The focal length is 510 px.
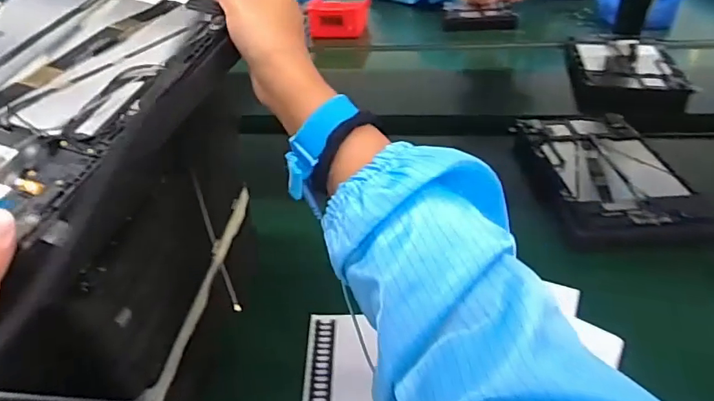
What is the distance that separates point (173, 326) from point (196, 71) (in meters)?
0.188

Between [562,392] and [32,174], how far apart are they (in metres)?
0.241

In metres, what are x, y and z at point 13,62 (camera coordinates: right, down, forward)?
(-0.193, -0.077, 0.276)

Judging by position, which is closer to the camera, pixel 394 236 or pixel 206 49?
pixel 394 236

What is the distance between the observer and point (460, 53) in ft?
4.854

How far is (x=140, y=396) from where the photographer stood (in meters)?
0.342

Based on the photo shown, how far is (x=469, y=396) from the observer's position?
0.219 meters

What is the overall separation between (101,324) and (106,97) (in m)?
0.126

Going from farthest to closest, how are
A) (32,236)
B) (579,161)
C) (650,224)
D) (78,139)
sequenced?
1. (579,161)
2. (650,224)
3. (78,139)
4. (32,236)

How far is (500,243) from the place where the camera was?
255 mm

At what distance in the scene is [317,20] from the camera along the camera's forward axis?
1128mm

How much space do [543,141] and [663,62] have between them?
375 millimetres

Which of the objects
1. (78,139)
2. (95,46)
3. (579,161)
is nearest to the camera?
(78,139)

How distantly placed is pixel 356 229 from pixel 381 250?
0.054 feet

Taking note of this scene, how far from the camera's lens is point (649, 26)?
3.653ft

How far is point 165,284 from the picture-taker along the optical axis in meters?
0.352

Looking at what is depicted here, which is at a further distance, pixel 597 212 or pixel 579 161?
pixel 579 161

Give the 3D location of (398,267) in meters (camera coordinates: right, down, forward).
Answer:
(0.020, 0.032, 0.254)

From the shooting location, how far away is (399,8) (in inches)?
51.76

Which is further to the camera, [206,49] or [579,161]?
[579,161]

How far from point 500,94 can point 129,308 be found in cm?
130.9

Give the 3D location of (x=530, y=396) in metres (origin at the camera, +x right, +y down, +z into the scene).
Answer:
(0.068, 0.077, 0.211)

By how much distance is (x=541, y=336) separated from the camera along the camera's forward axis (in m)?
0.230
